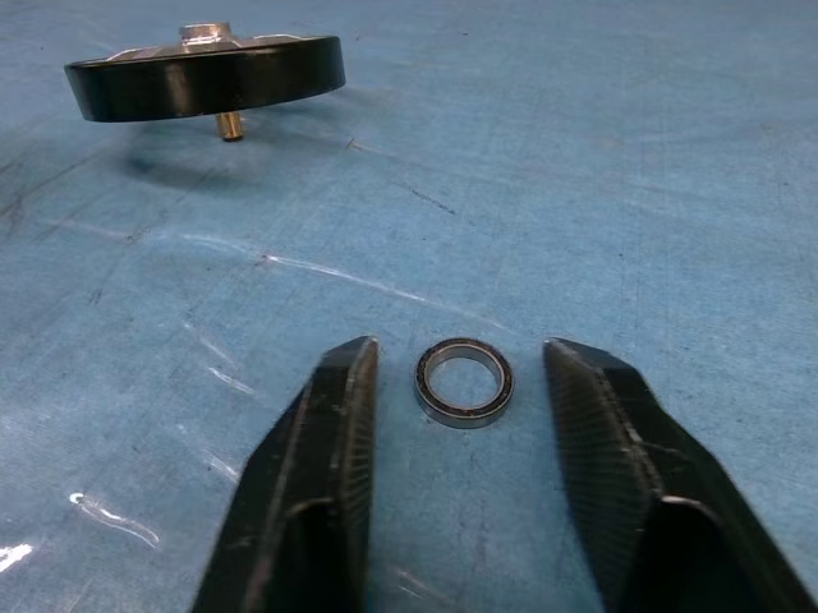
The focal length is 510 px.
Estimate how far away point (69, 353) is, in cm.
11.3
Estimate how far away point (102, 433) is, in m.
0.100
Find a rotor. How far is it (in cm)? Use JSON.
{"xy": [206, 75], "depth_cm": 13.7}
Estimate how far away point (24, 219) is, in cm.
14.8
